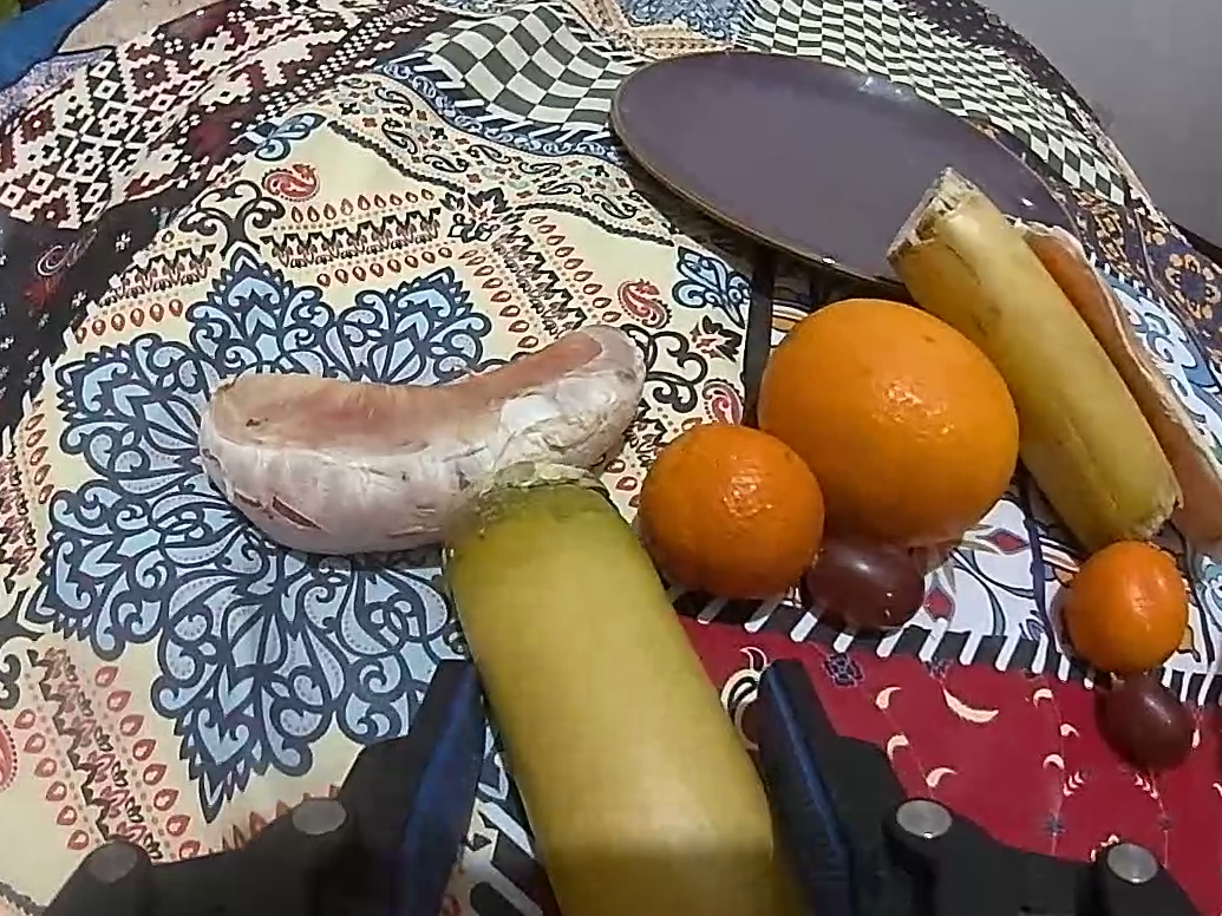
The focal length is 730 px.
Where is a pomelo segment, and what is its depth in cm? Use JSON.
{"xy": [423, 457], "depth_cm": 12.8}
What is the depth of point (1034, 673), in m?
0.146
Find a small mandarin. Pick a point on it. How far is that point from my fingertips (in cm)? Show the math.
Where the fingertips would meet: pixel (623, 685), depth ≈ 13.1 cm
Small mandarin: pixel (730, 510), depth ≈ 13.1 cm
Ahead = object depth - fingertip depth = 13.1 - 13.1 = 0.0 cm
Right of the fingertips ≈ 1.9 cm
Down from the fingertips ≈ -3.2 cm
Total distance = √(ahead² + right² + down²) = √(0.0² + 1.9² + (-3.2)²) = 3.7 cm
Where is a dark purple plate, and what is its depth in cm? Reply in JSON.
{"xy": [812, 162], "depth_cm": 25.8}
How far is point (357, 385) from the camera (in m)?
0.148
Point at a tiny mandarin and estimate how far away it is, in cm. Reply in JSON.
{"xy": [1125, 604], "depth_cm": 14.0}
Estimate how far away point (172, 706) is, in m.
0.107
